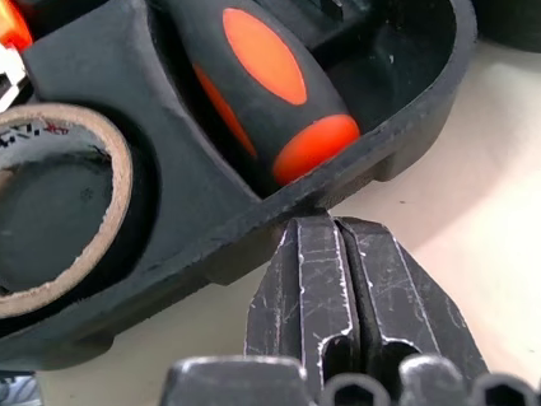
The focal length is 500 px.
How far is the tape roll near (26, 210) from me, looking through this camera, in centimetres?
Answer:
Approx. 12.3 cm
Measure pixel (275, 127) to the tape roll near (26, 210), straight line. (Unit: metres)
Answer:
Approx. 0.064 m
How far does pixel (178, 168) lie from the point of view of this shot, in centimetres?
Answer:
Approx. 11.1 cm
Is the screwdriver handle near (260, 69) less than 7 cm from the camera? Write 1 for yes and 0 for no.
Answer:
0
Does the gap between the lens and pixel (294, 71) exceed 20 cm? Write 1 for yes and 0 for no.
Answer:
0
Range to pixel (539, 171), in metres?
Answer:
Approx. 0.118 m
